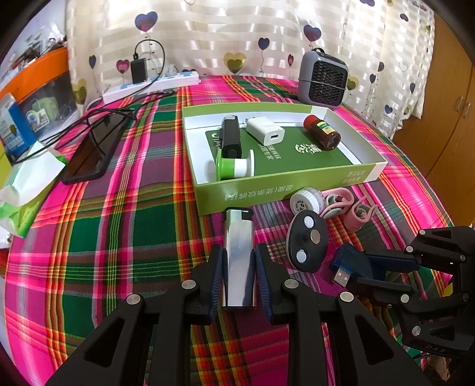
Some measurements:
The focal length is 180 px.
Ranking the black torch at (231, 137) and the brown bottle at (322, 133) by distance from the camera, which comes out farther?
brown bottle
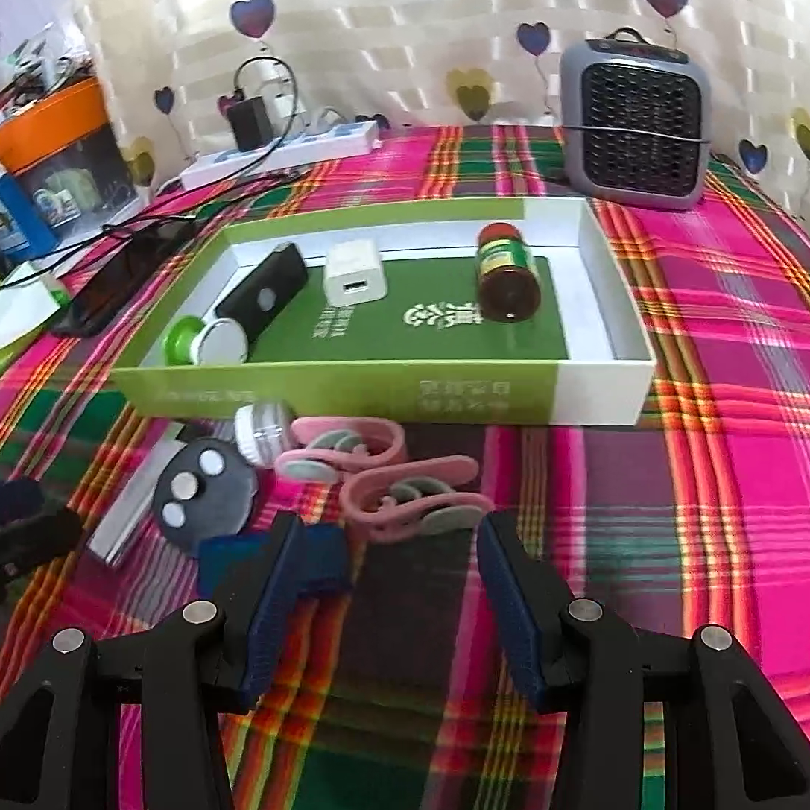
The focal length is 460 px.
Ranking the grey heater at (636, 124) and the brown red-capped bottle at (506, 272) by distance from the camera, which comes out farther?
grey heater
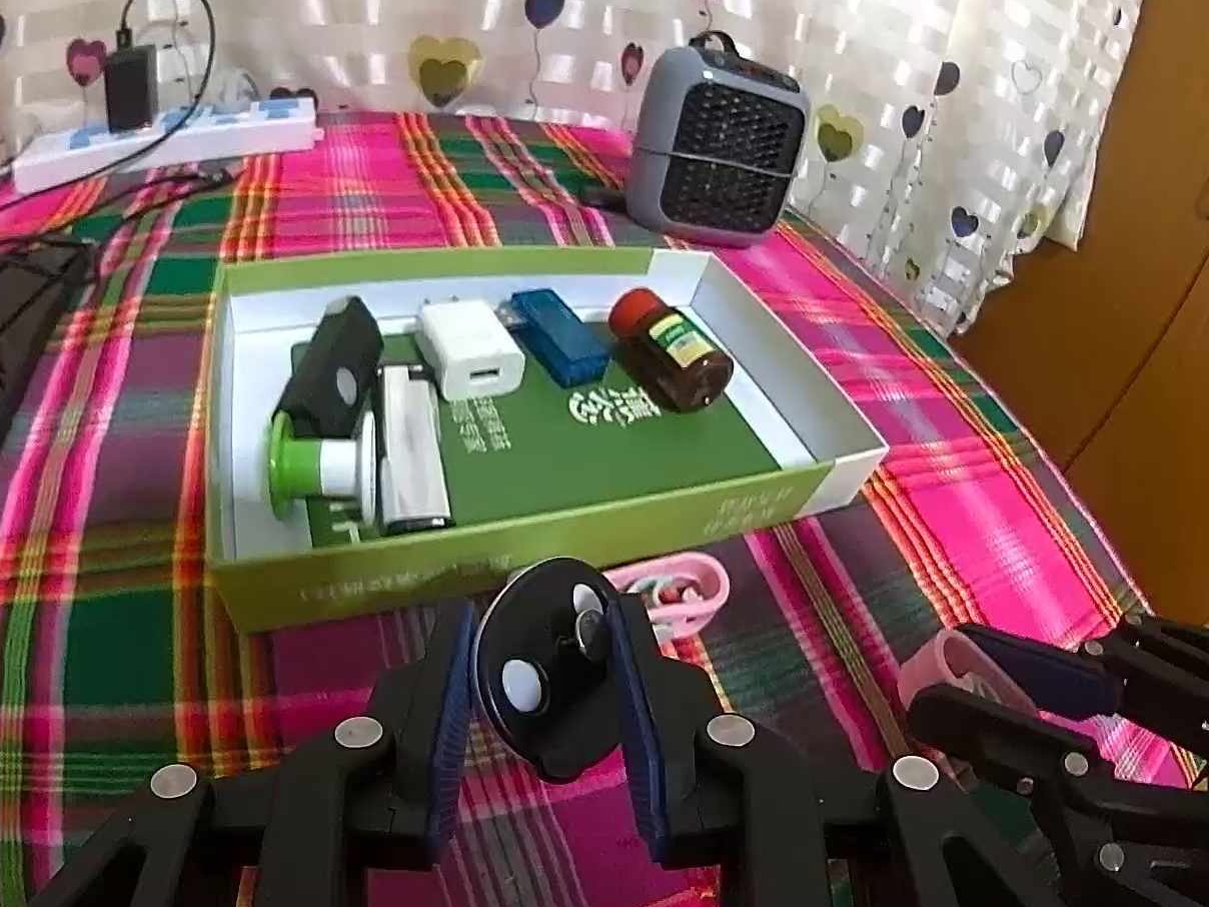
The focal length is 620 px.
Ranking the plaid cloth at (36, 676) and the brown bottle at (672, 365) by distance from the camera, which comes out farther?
brown bottle
